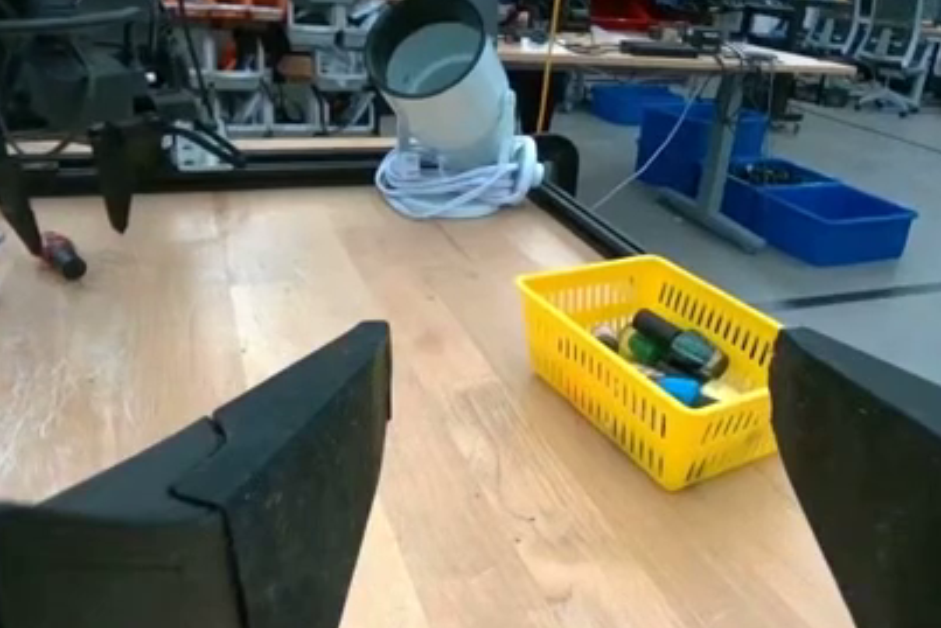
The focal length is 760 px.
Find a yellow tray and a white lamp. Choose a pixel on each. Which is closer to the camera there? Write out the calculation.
Yellow tray: pixel (687, 444), depth ~ 34.4 cm
White lamp: pixel (458, 171), depth ~ 70.1 cm
Depths: 34.4 < 70.1
Closer: yellow tray
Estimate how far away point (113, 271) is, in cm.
52.7
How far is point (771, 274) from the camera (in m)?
2.71
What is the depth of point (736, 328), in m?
0.44
